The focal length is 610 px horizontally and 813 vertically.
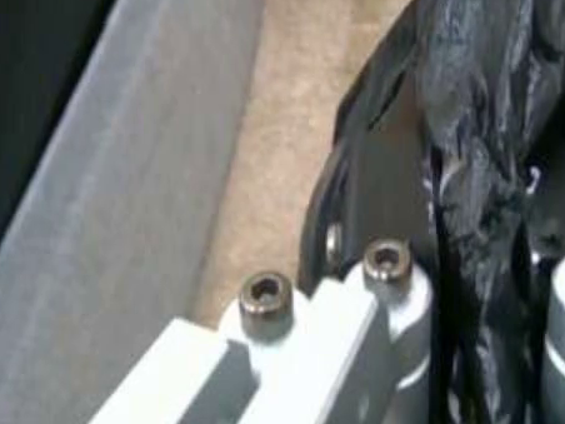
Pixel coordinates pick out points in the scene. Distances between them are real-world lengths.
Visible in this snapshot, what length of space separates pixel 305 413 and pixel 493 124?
5.1 centimetres

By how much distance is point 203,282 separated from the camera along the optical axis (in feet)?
2.098

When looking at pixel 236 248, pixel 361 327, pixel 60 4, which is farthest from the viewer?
pixel 236 248

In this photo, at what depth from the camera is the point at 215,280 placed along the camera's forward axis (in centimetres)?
63.6

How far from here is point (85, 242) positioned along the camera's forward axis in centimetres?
48.7

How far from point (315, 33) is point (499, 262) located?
70.6 cm

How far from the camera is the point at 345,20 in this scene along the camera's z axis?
0.769m

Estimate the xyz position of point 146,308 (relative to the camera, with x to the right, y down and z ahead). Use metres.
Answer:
(-0.110, 0.059, 0.549)

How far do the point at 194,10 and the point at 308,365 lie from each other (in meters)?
0.605

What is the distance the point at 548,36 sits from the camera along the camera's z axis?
101 millimetres

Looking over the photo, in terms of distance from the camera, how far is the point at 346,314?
0.084m

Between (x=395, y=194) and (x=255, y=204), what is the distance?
1.874 feet

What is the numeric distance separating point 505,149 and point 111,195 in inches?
17.69

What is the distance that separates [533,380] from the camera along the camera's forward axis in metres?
0.094

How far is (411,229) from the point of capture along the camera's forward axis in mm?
96

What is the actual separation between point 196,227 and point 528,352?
549mm

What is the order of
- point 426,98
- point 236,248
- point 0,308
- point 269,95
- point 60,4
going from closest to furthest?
point 426,98
point 0,308
point 60,4
point 236,248
point 269,95

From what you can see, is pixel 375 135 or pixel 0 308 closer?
pixel 375 135

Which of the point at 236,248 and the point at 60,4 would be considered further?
the point at 236,248

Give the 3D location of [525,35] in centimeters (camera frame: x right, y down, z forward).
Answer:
(4.3, -2.3, 10.1)

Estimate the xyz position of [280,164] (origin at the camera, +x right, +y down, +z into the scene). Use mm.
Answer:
(0, -40, 687)

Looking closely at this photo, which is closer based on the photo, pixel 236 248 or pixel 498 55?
pixel 498 55

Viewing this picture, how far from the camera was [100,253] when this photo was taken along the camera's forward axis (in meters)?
0.501
